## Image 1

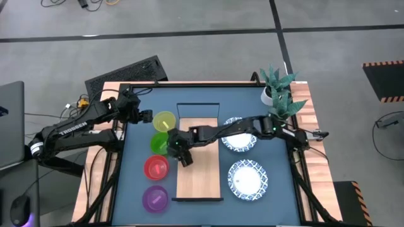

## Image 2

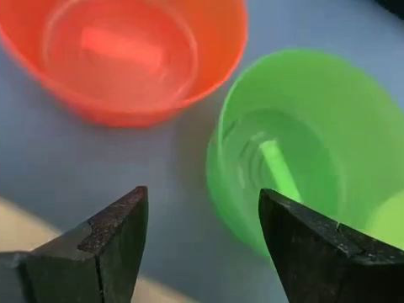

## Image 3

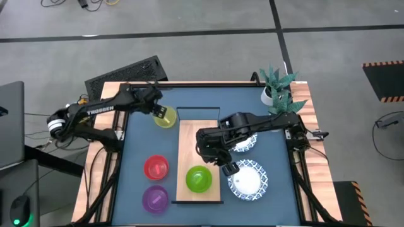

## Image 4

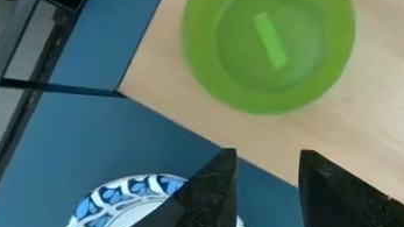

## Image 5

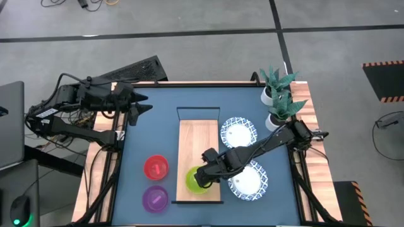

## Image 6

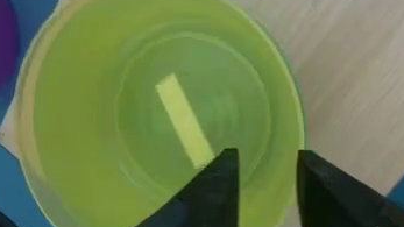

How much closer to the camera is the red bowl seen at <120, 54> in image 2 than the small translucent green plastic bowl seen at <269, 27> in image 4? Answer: 0.144 m.
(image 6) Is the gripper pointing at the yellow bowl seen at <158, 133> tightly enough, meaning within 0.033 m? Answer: No.
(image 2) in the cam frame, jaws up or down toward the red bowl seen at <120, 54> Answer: Up.
